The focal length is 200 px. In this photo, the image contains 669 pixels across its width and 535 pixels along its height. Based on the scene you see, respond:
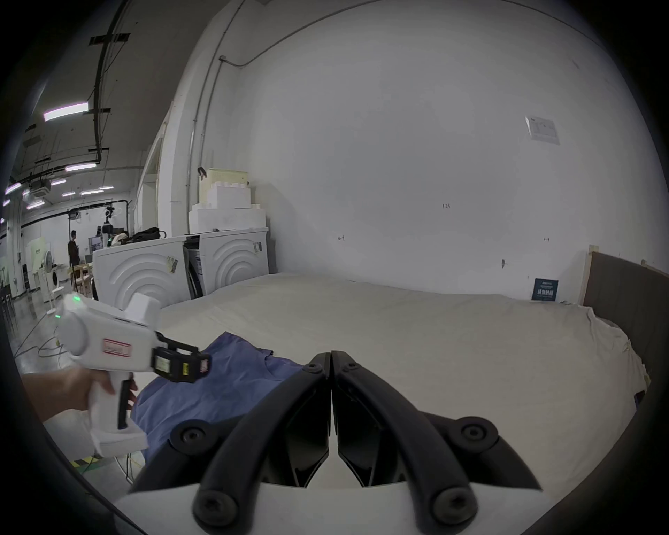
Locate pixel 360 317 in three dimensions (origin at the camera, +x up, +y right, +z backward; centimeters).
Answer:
(-18.1, 9.2, -70.0)

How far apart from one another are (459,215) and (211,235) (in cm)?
141.7

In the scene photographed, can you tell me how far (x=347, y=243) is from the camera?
1.257 metres

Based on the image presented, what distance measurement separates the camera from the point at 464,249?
901mm

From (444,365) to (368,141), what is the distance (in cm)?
120.9

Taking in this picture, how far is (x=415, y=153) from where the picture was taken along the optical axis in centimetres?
92.9

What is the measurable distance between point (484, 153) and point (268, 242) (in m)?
1.683

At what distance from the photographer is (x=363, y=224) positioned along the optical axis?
3.868 feet

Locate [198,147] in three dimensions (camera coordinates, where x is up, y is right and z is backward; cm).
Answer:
(126.2, -142.8, -149.7)

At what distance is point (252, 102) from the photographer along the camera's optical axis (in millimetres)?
1508

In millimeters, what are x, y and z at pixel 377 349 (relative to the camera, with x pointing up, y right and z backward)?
(-223, 116, -505)

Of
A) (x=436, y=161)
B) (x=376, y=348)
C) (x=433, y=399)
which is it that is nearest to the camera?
(x=433, y=399)

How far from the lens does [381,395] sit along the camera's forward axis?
64mm

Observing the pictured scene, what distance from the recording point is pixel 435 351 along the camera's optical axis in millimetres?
467

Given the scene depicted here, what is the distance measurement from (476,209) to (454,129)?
1.524 ft

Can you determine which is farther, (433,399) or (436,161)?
(436,161)

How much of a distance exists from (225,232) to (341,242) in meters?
0.760

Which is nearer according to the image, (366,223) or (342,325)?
(342,325)

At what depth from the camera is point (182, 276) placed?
0.908 metres

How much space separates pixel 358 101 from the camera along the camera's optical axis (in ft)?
3.317

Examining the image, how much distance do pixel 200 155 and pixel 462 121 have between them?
7.502ft

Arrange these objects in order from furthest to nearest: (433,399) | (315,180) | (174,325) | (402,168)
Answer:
(315,180), (402,168), (174,325), (433,399)

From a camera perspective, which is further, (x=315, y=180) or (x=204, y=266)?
(x=315, y=180)
